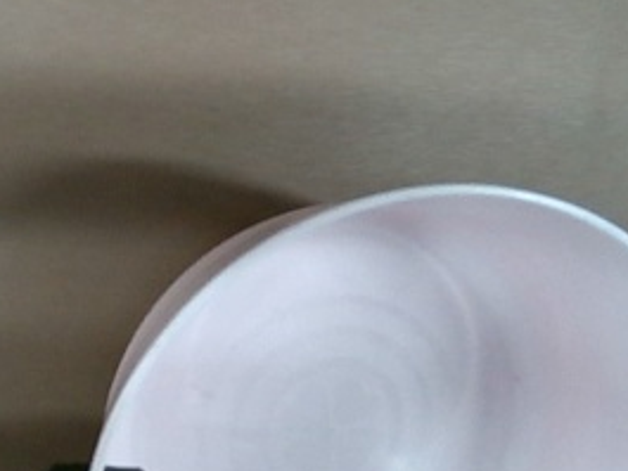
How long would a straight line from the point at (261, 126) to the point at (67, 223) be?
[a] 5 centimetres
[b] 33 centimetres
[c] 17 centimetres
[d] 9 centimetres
[a] 5 centimetres
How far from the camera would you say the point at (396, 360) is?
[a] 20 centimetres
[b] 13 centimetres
[a] 20 centimetres
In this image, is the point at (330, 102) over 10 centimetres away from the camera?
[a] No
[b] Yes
[b] Yes
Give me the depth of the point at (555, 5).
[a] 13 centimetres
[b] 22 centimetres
[b] 22 centimetres
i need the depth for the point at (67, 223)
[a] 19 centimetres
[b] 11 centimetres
[a] 19 centimetres
